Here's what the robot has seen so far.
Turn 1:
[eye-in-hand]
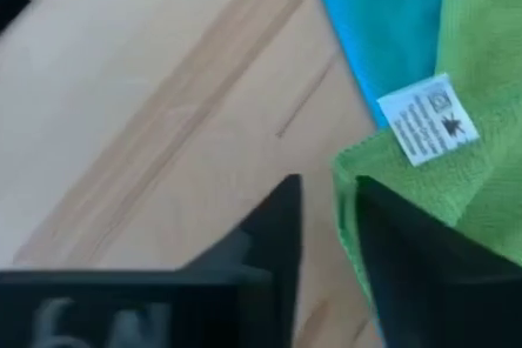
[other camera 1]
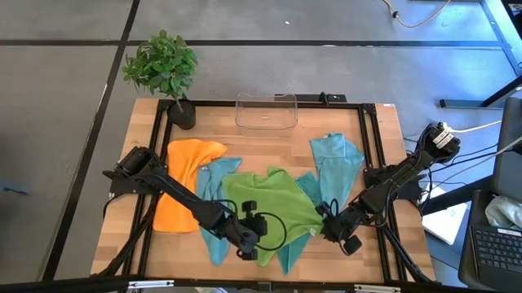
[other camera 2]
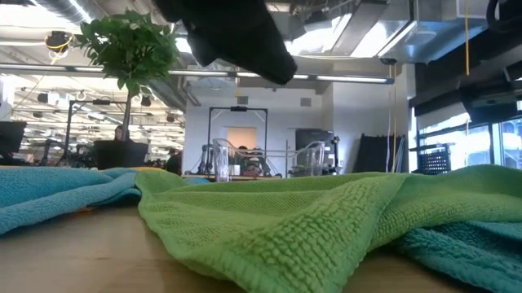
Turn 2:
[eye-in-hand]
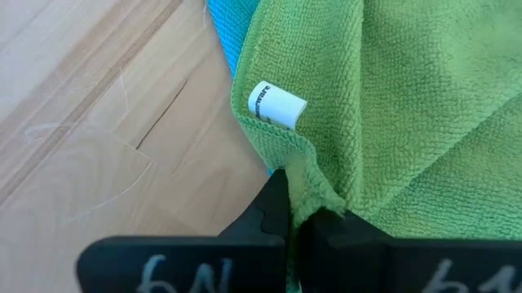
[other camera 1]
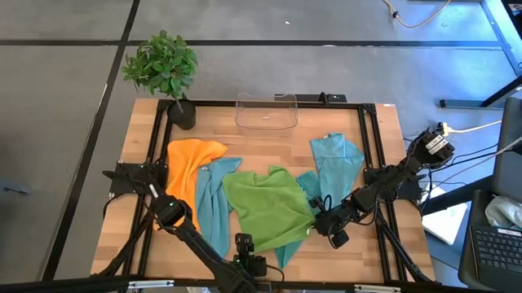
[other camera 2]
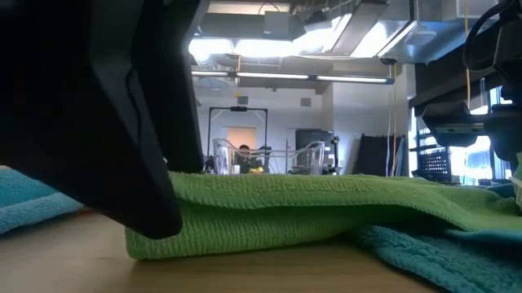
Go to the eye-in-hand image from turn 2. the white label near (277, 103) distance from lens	11.0 centimeters
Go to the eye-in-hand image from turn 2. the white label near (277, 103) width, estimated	1.5 centimeters
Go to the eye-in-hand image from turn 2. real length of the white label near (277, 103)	2.2 centimeters
